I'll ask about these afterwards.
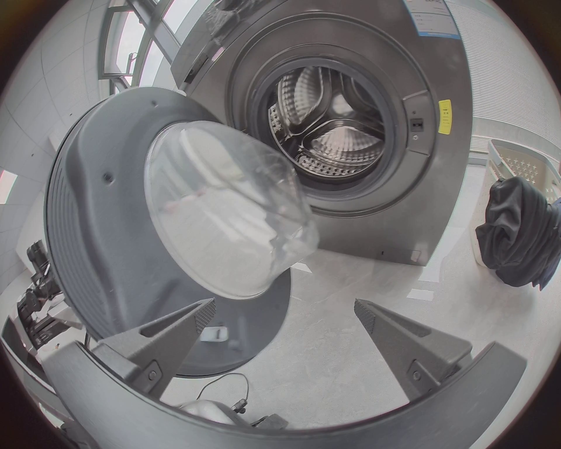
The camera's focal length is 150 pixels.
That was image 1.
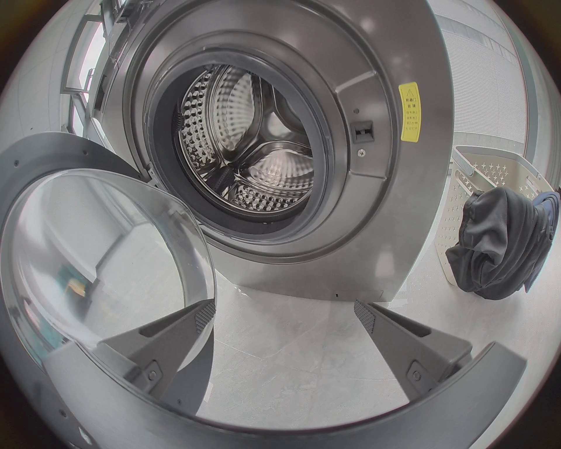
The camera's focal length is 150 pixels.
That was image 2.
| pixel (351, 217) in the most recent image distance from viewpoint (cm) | 19.3 |
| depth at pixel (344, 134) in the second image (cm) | 12.8 |
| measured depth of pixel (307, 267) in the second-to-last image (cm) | 63.3 |
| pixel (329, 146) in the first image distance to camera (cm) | 54.1 |
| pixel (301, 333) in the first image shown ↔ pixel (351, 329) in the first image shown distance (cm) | 16.9 |
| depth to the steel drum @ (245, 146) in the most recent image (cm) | 46.0 |
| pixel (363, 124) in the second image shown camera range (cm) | 11.5 |
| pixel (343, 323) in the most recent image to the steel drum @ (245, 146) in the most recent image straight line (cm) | 62.2 |
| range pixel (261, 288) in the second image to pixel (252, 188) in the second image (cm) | 35.5 |
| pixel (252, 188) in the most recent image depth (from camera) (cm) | 53.5 |
